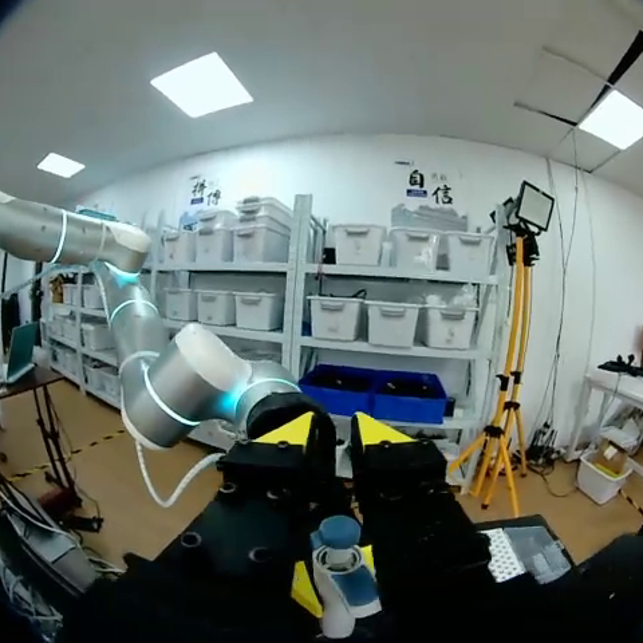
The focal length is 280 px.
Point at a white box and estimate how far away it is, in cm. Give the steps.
Pixel: (391, 327)
Endpoints: (369, 323), (416, 325)
Size in pixels = sqrt((416 - 369)^2 + (325 - 323)^2) = 47 px
Actual size ≈ 24.5 cm
Distance = focal length * actual size / size in pixels = 280 * 24.5 / 47 = 146.0 cm
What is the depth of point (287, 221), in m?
1.840
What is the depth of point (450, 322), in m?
1.396
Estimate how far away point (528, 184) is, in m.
1.033
